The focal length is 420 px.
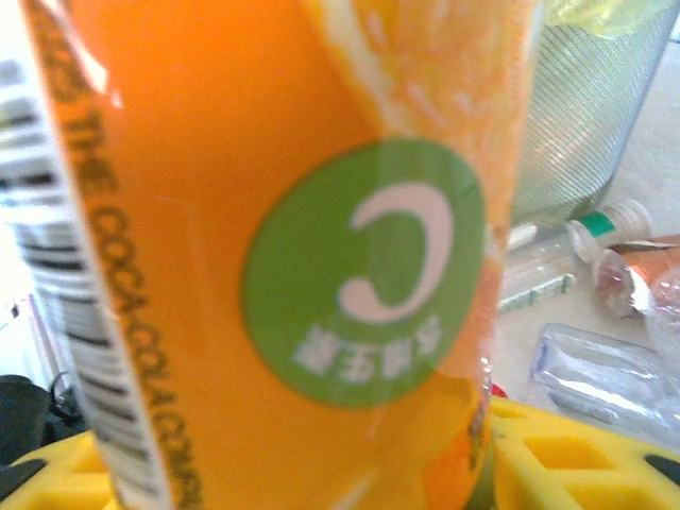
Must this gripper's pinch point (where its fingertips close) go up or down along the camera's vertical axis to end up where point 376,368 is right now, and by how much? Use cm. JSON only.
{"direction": "up", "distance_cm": 2.1}

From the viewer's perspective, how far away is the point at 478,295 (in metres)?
0.062

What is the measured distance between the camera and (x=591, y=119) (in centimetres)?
27.3

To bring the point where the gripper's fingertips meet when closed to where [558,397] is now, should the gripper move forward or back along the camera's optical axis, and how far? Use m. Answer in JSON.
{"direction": "forward", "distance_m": 0.207}

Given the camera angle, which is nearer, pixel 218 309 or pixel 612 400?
pixel 218 309

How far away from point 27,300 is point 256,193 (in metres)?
0.710

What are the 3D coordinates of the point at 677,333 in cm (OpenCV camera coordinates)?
(21.7, 4.9, 26.2)

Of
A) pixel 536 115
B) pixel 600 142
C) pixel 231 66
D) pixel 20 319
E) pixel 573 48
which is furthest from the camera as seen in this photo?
pixel 20 319

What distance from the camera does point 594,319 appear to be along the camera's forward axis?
0.338 m

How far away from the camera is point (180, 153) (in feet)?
0.137

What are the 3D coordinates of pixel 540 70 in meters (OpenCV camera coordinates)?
(0.118, -0.107, 0.238)

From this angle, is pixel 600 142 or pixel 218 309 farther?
pixel 600 142

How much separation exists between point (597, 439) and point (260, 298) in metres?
0.058

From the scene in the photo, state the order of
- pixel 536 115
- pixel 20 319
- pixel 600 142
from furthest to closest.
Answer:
pixel 20 319
pixel 600 142
pixel 536 115

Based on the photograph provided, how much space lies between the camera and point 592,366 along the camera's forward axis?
29.2cm

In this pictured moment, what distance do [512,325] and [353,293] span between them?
1.134 feet

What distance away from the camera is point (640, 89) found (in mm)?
293

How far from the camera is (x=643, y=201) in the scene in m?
0.382

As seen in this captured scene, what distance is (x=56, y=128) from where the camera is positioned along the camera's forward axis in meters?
0.040

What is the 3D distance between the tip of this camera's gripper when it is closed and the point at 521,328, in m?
0.305

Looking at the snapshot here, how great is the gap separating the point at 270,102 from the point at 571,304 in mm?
373

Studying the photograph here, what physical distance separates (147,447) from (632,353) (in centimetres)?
32.0

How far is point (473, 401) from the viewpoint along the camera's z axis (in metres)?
0.062

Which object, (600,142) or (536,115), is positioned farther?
(600,142)

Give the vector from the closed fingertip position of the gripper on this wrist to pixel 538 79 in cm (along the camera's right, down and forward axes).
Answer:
(11.8, -13.9, 15.0)

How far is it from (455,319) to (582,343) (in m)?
0.308

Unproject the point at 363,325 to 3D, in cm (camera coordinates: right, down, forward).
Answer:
(0.4, 0.9, 5.2)
